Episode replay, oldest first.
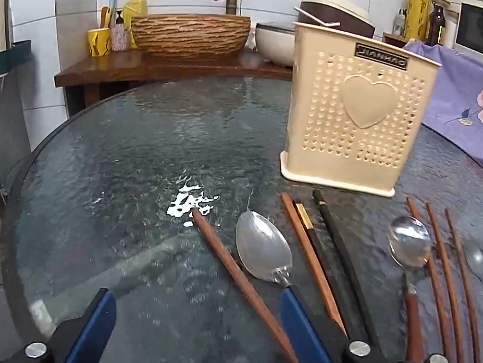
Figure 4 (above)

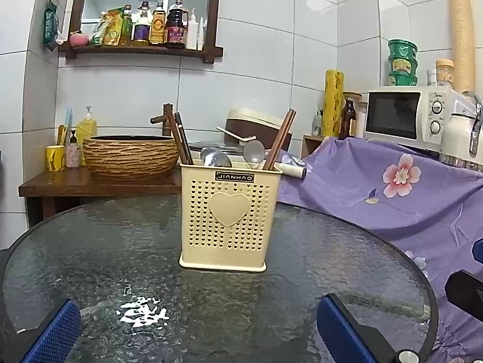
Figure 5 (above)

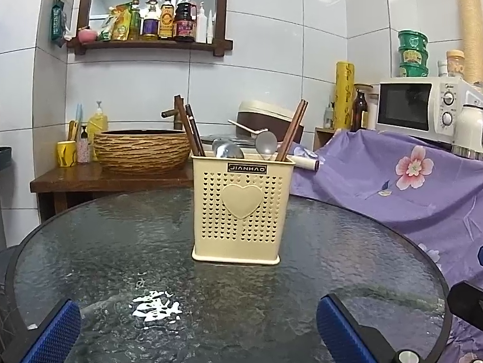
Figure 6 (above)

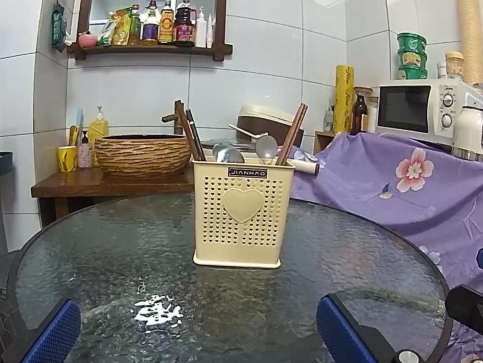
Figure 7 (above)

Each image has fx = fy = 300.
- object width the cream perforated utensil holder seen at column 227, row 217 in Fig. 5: 131 mm.
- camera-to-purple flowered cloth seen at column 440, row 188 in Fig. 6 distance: 666 mm.
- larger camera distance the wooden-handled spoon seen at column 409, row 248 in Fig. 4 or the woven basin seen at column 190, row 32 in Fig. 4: The woven basin.
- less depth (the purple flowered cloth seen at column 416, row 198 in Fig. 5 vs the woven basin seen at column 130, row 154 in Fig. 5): The purple flowered cloth.
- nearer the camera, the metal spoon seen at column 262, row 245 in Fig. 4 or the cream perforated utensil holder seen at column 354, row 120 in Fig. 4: The metal spoon.
